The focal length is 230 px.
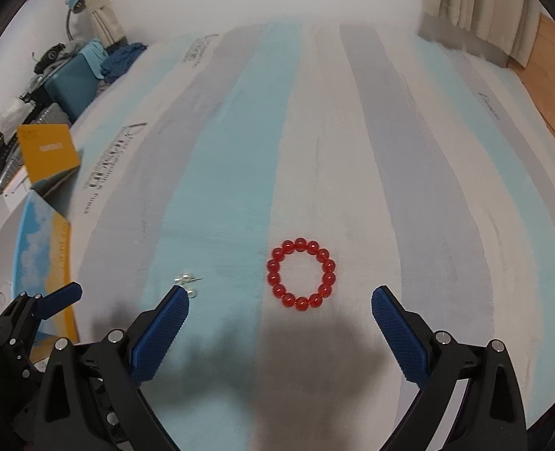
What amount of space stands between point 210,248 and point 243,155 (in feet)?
0.51

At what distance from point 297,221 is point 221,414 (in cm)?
23.6

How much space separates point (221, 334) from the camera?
0.21 metres

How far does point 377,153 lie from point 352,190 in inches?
3.71

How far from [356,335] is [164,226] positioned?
0.873ft

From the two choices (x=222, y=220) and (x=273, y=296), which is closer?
(x=273, y=296)

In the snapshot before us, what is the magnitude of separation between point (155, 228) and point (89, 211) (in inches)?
7.13

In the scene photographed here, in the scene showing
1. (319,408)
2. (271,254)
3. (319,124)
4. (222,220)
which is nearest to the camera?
(319,408)

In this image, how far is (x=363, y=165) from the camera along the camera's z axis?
0.30 meters

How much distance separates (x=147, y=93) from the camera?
529 mm

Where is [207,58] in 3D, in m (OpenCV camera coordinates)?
(-0.241, -0.565, 0.594)

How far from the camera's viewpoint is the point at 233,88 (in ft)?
1.50

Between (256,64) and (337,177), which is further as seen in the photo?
(256,64)

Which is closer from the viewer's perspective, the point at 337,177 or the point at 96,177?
the point at 337,177

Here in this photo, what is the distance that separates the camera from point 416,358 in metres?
0.06

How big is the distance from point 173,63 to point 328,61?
55.7 cm

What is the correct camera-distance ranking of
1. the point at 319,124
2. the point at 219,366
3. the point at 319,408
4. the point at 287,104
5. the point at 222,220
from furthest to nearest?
1. the point at 287,104
2. the point at 319,124
3. the point at 222,220
4. the point at 219,366
5. the point at 319,408

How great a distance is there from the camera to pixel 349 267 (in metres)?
0.23

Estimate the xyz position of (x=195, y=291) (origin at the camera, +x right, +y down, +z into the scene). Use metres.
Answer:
(-0.091, 0.073, 0.233)

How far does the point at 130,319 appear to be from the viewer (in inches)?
8.58

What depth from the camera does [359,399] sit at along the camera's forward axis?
16.4cm

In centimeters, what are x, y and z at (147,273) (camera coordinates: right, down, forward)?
(-16.2, 6.0, 24.7)

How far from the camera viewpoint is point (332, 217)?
264mm
